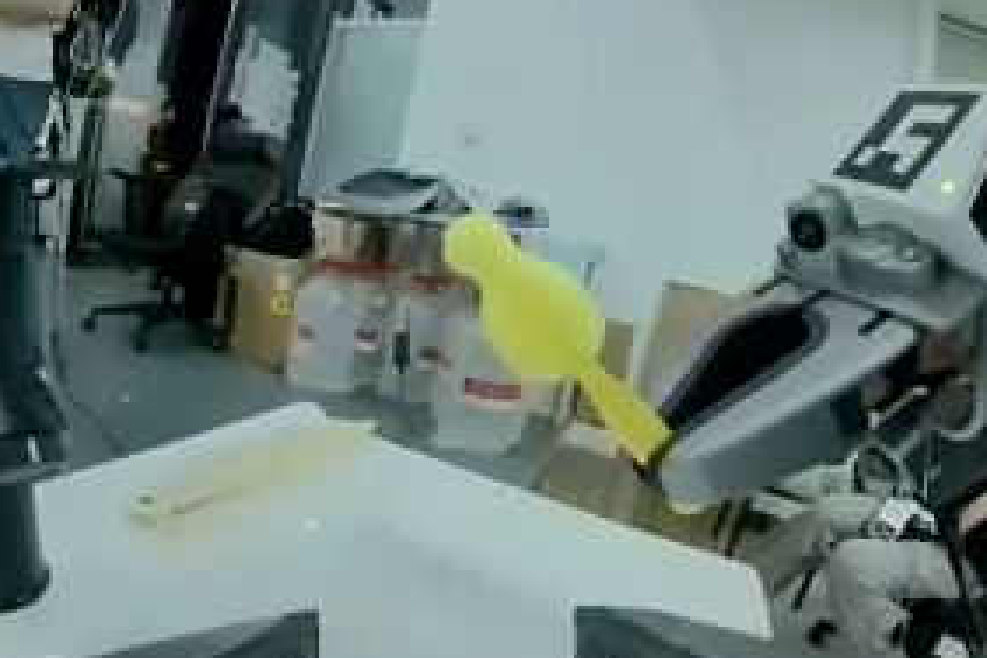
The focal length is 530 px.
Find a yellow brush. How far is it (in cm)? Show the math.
Position in the image: (540, 316)
Opposite edges: (519, 376), (593, 302)
Size in pixels = √((593 - 519)² + (376 - 302)²) = 105 px
Physical size ≈ 3.0 cm
Depth = focal length · physical size / size in pixels = 530 · 3.0 / 105 = 15.1 cm
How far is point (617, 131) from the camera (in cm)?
223.5
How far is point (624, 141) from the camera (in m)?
2.232
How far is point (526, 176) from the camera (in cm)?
242.6
